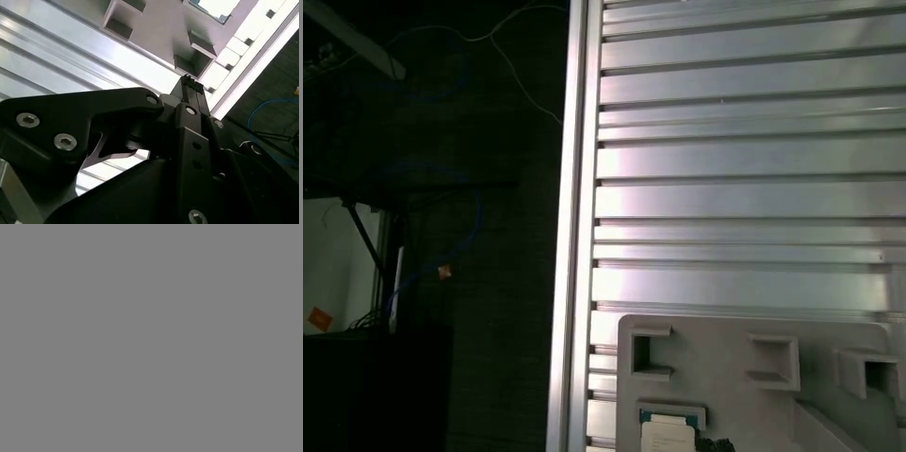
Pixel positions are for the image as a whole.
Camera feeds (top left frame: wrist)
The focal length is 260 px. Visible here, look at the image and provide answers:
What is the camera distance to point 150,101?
0.383ft

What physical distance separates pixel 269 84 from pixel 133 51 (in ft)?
3.461

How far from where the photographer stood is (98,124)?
98 millimetres

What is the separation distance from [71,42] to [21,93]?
110 mm

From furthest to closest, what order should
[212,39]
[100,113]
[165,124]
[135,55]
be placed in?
[135,55] > [212,39] > [165,124] > [100,113]

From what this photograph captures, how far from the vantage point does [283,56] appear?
1.125 m

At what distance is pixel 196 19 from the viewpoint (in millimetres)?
299

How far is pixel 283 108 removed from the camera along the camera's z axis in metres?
1.262

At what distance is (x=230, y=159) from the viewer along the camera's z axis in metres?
0.098

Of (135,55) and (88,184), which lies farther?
(88,184)

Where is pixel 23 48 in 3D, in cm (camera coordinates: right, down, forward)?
(-16.0, -8.1, 34.0)

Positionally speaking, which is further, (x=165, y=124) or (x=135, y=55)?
(x=135, y=55)

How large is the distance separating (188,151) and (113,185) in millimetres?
30

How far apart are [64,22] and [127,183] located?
0.292 m

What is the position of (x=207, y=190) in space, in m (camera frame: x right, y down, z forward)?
(0.017, 0.024, 0.077)

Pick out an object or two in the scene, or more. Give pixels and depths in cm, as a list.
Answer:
- bench (35, 67): 35.3 cm

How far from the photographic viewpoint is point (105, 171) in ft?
1.471

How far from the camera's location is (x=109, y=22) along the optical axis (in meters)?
0.288
